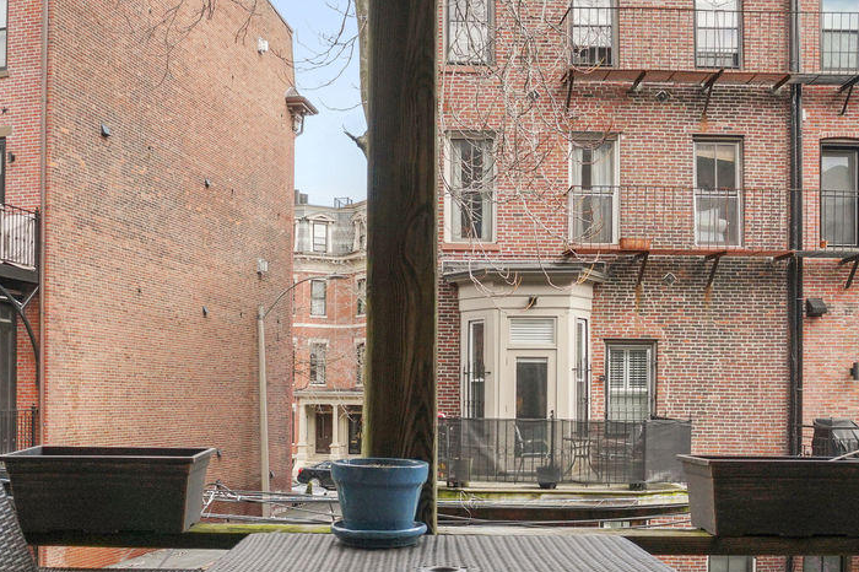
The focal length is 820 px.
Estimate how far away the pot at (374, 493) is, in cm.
158.5
